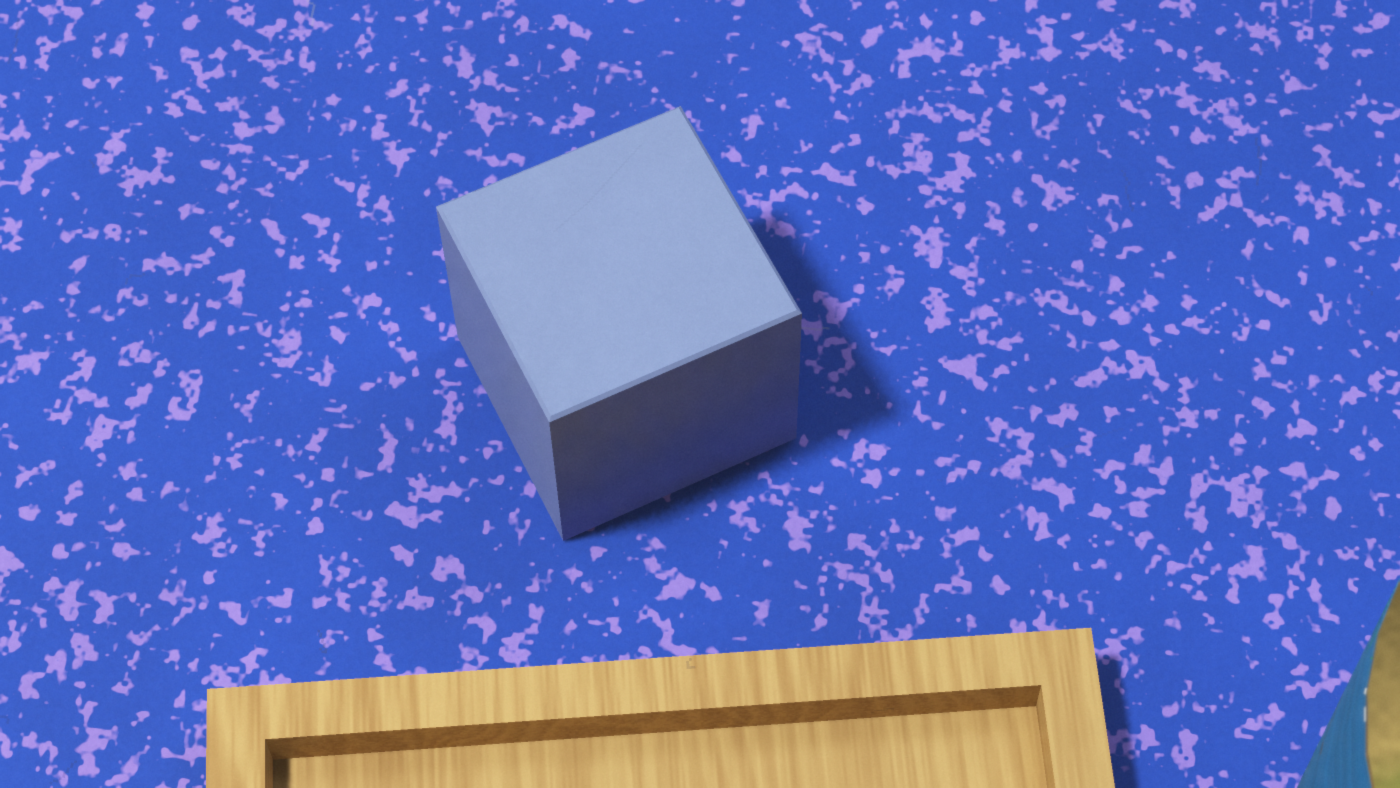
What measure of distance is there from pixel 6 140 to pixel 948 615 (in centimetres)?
15.4

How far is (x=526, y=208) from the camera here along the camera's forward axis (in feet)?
1.22

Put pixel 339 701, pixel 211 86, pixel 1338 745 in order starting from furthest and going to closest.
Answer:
pixel 211 86 > pixel 339 701 > pixel 1338 745

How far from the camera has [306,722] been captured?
1.194 feet

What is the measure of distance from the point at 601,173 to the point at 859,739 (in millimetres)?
80

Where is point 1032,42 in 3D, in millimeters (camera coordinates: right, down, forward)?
(49, -52, 425)

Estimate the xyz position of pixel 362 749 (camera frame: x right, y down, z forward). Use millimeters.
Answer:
(-43, 45, 368)

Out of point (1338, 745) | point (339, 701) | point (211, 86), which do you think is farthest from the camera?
point (211, 86)

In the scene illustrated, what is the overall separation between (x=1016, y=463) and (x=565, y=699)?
72 mm

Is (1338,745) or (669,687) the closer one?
(1338,745)

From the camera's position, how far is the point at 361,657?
1.244 feet

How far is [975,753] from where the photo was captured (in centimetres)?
36.9

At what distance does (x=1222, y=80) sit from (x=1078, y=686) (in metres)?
0.10

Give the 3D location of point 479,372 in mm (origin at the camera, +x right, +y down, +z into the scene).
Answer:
(-30, -3, 396)

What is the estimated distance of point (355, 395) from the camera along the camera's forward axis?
398 millimetres

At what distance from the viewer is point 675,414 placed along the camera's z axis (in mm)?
370

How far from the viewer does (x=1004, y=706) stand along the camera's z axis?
0.37 meters

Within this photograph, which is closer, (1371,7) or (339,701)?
(339,701)

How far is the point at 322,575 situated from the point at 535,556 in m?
0.03

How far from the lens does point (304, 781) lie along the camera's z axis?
1.206 ft

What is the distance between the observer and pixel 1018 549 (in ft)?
1.26

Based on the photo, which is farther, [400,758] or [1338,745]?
[400,758]
